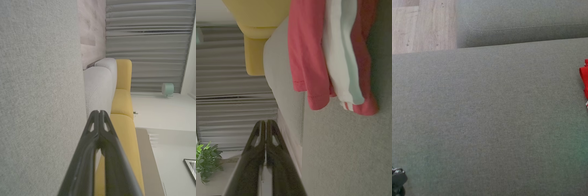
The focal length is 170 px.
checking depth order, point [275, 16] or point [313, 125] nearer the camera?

point [313, 125]

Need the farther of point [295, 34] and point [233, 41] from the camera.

point [233, 41]

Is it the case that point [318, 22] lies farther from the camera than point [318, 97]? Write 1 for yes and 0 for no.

0

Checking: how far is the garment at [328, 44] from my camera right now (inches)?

6.6

